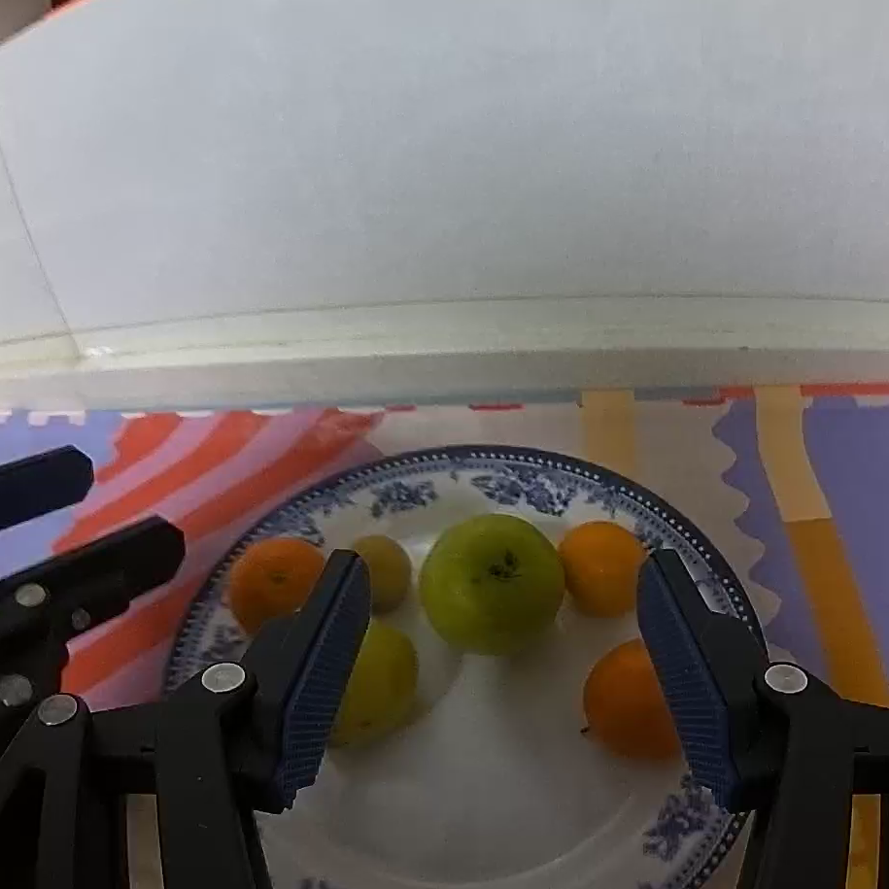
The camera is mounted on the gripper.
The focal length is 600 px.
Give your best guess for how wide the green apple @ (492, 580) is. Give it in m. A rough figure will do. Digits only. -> 0.05
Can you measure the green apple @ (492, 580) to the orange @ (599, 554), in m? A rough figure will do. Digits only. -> 0.04
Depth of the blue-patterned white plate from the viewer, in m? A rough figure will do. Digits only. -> 0.15
